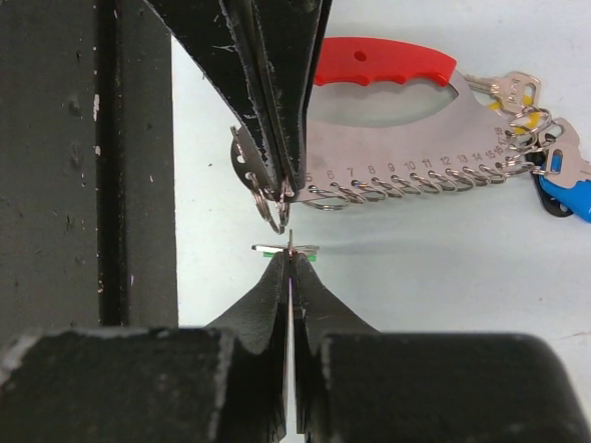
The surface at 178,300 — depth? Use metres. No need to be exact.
0.22
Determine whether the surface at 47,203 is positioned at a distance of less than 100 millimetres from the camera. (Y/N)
N
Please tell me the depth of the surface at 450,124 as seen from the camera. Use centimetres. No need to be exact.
20
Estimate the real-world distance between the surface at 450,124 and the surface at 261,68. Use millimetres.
129
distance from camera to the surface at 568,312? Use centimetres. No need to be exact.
22
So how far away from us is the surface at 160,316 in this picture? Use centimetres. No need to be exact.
22
